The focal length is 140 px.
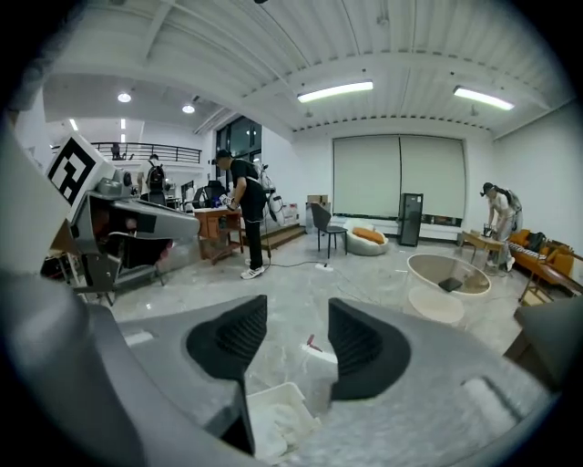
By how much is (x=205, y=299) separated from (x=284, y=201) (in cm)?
367.1

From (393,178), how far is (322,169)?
187.8cm

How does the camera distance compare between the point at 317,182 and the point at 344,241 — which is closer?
the point at 344,241

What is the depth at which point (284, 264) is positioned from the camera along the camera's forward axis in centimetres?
191.0

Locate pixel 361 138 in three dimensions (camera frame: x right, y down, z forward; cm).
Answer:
(179.2, -242.6, 309.7)

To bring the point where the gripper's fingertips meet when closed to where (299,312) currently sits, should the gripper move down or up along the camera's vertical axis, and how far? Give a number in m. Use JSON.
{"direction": "down", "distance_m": 0.616}

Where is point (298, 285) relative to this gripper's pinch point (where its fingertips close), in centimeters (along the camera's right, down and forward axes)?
(5.1, 53.9, 129.0)

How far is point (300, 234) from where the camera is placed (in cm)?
343.5

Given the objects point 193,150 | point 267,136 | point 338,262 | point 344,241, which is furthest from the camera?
point 193,150

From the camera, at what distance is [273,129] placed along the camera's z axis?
3.05 m

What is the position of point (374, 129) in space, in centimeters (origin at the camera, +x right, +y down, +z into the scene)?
(202.5, -250.7, 273.2)

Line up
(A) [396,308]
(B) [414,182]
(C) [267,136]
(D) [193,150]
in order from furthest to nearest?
(D) [193,150] > (C) [267,136] > (B) [414,182] > (A) [396,308]

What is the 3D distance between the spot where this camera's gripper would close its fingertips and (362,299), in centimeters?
131.2

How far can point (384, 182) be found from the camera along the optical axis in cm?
308.4

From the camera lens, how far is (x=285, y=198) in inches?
170.89

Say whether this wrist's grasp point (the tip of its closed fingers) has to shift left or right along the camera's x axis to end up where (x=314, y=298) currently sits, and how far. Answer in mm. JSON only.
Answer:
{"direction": "right", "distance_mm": 194}

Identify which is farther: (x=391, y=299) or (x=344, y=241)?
(x=344, y=241)

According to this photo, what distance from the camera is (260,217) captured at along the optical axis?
5.035 ft

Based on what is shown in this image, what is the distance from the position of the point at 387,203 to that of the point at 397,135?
182.9 cm

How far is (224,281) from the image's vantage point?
56.36 inches

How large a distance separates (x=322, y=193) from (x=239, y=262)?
2.87 meters

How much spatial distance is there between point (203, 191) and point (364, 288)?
3.79m

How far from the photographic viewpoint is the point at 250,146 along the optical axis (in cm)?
509.5

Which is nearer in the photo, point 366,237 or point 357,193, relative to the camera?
point 366,237

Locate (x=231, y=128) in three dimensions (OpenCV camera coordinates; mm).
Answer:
(-3002, -4856, 5466)

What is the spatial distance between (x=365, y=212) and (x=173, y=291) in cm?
414.2

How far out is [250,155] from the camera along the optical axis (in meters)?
5.18
